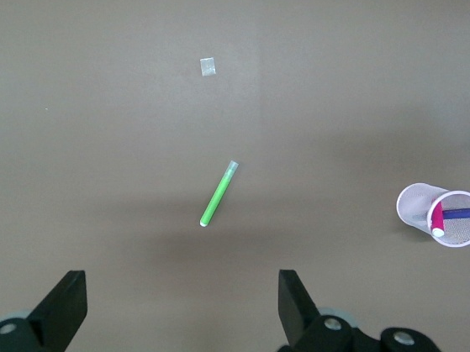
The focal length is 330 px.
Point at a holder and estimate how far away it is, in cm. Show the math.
Location: (414, 205)
Opposite edges: (430, 236), (439, 187)
Size in the image = √((439 − 430)² + (236 − 187)²) = 50 px
Real size ≈ 8.2 cm
Distance = focal length × real size / size in the image = 330 × 8.2 / 50 = 54.1 cm
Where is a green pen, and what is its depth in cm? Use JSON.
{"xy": [218, 195], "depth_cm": 59.3}
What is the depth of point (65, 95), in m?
0.59
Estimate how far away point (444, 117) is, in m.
0.58
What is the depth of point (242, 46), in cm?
57.5
